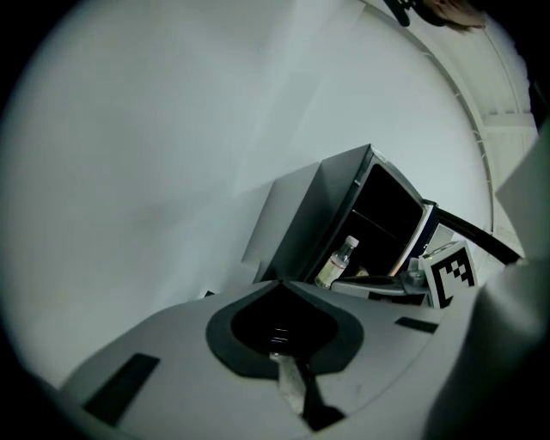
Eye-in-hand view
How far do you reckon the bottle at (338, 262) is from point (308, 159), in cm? ~48 centimetres
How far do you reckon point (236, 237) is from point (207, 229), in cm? ~20 centimetres
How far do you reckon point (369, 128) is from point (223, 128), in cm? ~74 centimetres
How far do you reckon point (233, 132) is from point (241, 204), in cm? ~32 centimetres
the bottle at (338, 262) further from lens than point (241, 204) no
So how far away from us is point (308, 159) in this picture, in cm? ~59 centimetres
